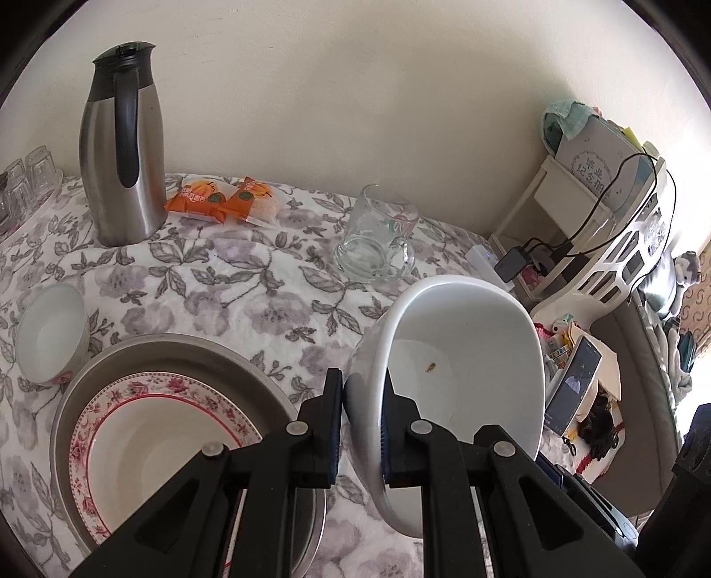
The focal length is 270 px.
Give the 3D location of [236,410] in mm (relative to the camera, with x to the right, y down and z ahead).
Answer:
(-87, 77, 178)

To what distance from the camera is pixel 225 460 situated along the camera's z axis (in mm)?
62

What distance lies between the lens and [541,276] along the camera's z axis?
64.6 cm

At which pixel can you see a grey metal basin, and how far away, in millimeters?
(178,356), 194 millimeters

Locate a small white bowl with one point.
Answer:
(49,334)

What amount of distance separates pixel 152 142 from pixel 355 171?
385mm

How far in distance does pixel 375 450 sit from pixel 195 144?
1.821 ft

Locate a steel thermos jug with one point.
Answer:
(120, 151)

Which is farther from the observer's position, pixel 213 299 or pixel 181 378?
pixel 213 299

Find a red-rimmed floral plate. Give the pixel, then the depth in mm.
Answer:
(151, 449), 155 mm

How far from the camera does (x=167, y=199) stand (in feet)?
1.139

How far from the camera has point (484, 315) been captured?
0.134 m

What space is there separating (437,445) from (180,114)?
0.573 m

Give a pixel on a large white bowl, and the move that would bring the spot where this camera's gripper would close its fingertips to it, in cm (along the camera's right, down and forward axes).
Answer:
[462,356], offset (6.6, -0.4, 2.4)

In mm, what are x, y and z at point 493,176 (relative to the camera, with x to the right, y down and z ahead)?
(326, -305, 531)

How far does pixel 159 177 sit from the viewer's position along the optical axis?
27.0 centimetres

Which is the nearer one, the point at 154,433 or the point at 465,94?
the point at 154,433

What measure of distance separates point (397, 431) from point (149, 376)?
19.8 centimetres

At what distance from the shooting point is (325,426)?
8.0 centimetres

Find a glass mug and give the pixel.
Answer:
(378, 240)

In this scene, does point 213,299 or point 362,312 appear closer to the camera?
point 213,299

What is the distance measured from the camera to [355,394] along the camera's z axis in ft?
0.312

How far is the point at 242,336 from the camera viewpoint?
0.898 ft
